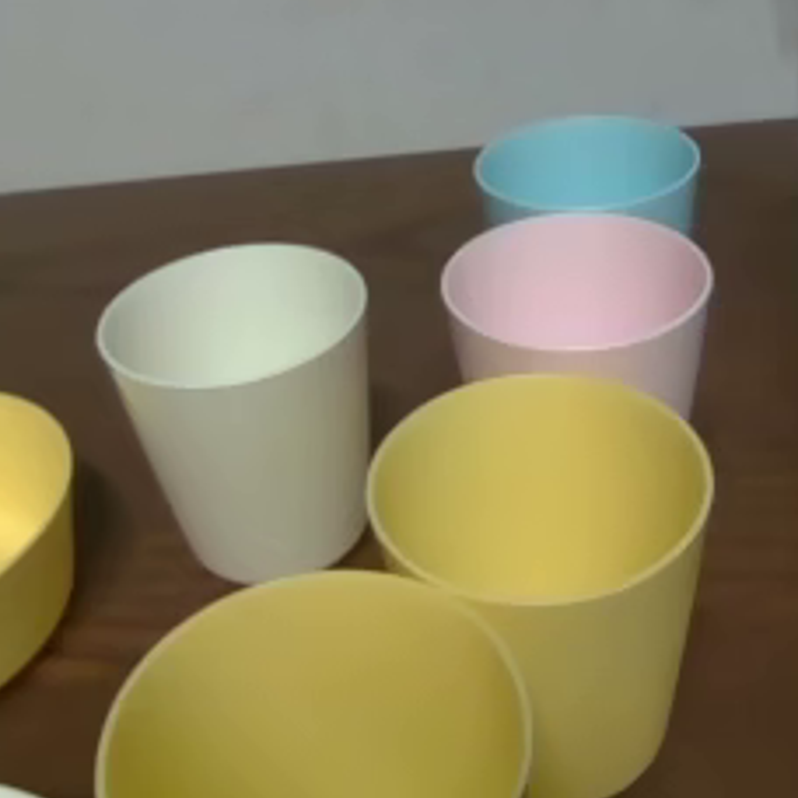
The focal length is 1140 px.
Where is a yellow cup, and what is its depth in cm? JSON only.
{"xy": [544, 474], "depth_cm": 29.3}
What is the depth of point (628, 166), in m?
0.409
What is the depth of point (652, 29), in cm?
58.4
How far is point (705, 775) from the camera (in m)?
0.277
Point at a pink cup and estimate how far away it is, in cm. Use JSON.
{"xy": [575, 288], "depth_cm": 35.7}
